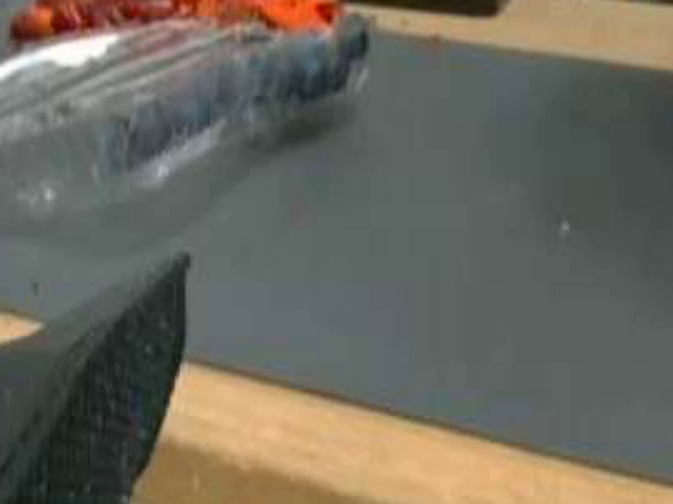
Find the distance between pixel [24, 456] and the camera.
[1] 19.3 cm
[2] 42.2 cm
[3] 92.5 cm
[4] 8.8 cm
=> 4
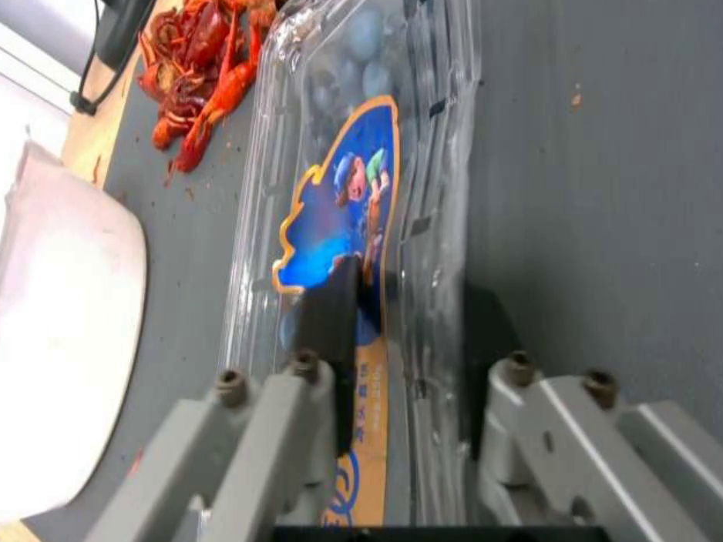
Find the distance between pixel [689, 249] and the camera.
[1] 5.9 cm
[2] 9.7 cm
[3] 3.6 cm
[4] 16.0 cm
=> 2
